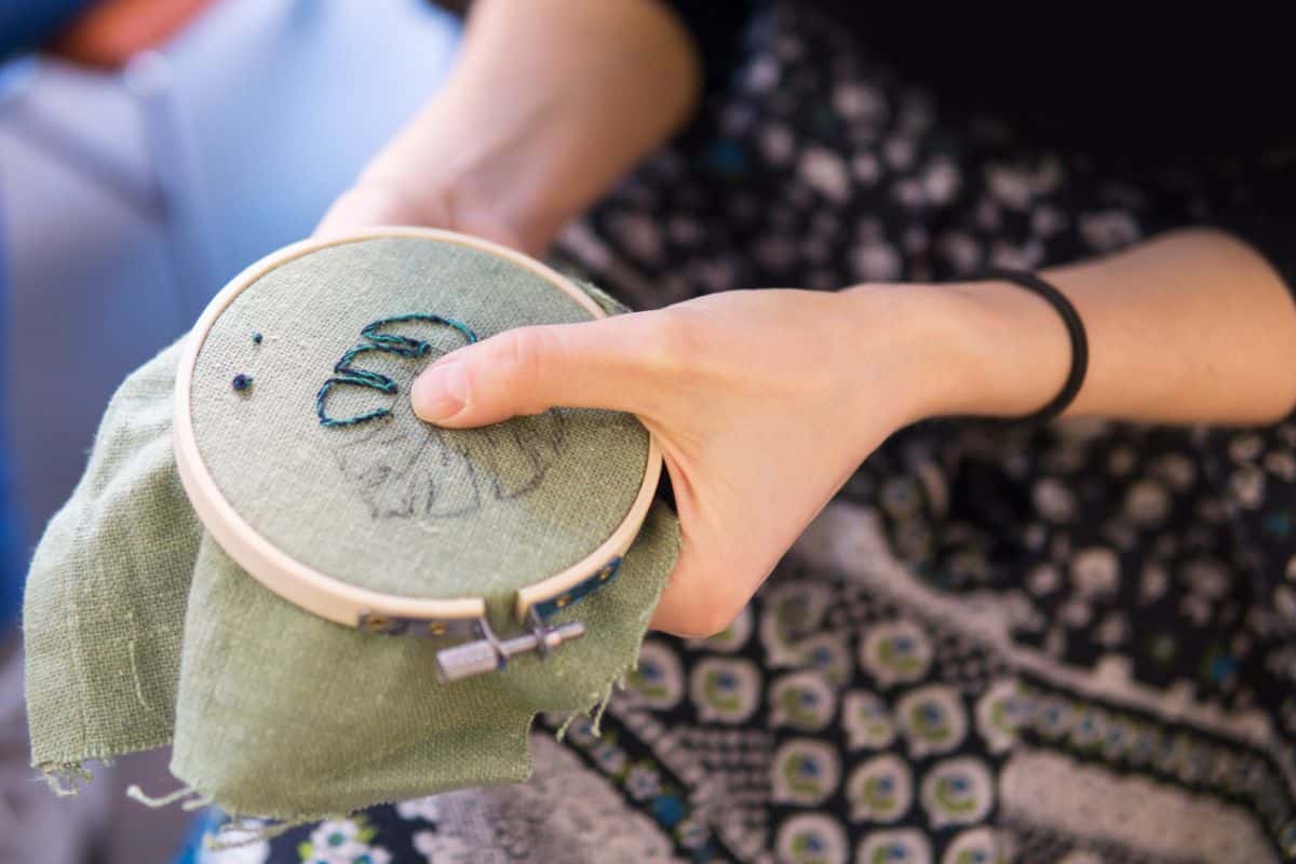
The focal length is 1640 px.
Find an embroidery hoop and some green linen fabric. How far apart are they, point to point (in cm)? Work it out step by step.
Embroidery hoop: pixel (388, 604), depth ≈ 41.4 cm
Green linen fabric: pixel (278, 658), depth ≈ 42.0 cm
Gap in the image plane ≈ 3.3 cm
Depth gap = 42.0 - 41.4 = 0.6 cm
Total distance = √(gap in the image plane² + depth gap²) = √(3.3² + 0.6²) = 3.4 cm
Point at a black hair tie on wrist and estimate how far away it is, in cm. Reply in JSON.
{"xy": [1070, 332], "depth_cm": 54.6}
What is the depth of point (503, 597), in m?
0.425
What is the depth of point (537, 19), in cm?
62.9
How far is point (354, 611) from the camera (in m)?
0.416
